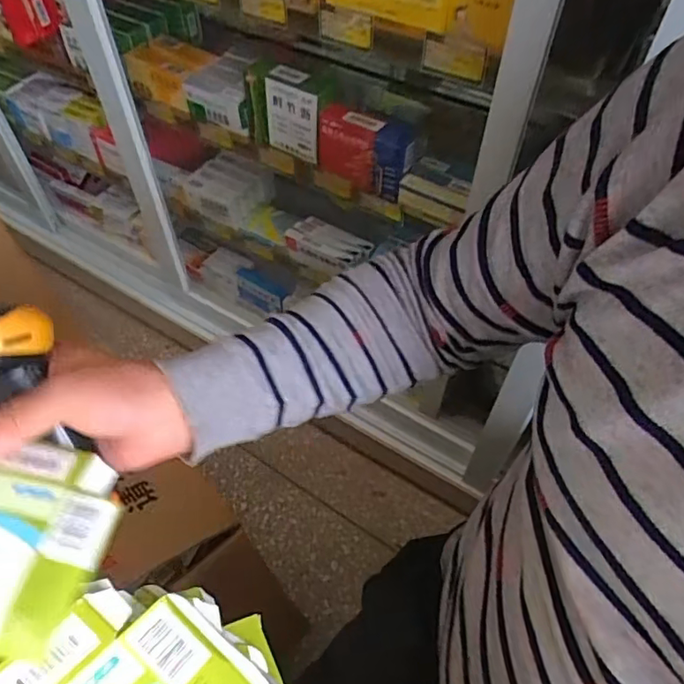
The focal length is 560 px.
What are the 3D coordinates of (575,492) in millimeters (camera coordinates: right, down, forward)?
(105, 69, 248)

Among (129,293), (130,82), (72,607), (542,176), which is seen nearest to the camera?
(72,607)

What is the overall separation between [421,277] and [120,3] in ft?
2.832

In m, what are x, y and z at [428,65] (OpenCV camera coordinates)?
(0.091, -0.293, 0.634)

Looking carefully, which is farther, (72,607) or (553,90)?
(553,90)

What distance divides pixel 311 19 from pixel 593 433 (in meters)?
0.631

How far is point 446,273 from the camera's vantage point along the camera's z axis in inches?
14.72

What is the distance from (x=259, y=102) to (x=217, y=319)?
50.5cm

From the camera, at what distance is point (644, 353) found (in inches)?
8.93

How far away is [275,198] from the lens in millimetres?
1139

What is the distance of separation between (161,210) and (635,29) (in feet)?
2.638

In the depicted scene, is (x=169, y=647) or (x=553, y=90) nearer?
(x=169, y=647)

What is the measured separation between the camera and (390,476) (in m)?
1.117

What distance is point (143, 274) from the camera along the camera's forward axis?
4.301ft

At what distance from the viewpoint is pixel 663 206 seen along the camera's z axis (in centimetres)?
22.4

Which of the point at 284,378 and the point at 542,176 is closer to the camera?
the point at 542,176

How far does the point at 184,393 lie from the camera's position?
33.0 centimetres

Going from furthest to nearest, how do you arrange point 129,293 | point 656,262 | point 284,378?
1. point 129,293
2. point 284,378
3. point 656,262

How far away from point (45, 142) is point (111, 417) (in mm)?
1160

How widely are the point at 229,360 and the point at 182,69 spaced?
73.6 centimetres

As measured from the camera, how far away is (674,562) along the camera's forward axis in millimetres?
213

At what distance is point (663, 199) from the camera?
0.735 feet

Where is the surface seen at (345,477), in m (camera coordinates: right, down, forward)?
(0.006, 0.281, 1.125)
